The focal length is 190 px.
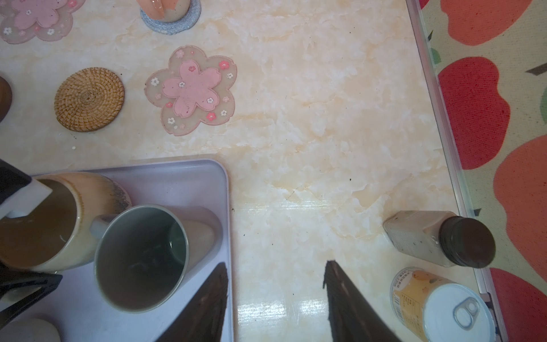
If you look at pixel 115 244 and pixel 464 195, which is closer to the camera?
pixel 115 244

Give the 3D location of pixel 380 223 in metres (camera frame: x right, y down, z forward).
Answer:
(0.153, 0.083, 0.283)

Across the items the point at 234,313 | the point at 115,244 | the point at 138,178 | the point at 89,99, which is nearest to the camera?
the point at 115,244

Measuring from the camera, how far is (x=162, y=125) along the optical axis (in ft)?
1.016

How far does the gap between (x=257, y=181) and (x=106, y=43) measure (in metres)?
0.357

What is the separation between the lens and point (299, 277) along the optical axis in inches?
10.48

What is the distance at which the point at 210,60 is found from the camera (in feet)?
1.095

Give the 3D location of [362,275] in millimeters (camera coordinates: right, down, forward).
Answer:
(120, 146, 268)

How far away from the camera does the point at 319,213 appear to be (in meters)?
0.284

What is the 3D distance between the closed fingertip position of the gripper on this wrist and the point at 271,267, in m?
0.194

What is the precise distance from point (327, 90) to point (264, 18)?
6.95 inches

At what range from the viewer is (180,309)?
25.3cm

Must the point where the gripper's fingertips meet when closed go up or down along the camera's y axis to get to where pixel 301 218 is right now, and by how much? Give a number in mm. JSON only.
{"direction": "down", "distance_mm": 26}

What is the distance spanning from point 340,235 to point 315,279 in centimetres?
6.6

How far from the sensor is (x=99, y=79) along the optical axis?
0.319 metres

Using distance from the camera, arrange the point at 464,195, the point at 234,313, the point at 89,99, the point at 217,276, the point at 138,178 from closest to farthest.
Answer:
the point at 217,276
the point at 234,313
the point at 138,178
the point at 89,99
the point at 464,195

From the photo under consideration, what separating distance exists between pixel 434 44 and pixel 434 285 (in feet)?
1.406

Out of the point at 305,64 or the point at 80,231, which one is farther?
the point at 305,64

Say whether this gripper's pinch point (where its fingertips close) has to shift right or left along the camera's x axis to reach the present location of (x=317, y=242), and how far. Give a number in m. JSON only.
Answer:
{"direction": "right", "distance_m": 0.060}

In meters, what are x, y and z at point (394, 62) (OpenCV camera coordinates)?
(0.209, -0.168, 0.340)

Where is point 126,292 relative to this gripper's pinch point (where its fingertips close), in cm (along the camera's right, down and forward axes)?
(-12.7, 5.3, 6.9)

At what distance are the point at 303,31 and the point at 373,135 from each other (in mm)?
216

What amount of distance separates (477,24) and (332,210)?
373 mm

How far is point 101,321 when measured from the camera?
0.249 m

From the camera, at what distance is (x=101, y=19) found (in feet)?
1.147

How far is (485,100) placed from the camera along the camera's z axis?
12.13 inches

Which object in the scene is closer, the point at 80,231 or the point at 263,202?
the point at 80,231
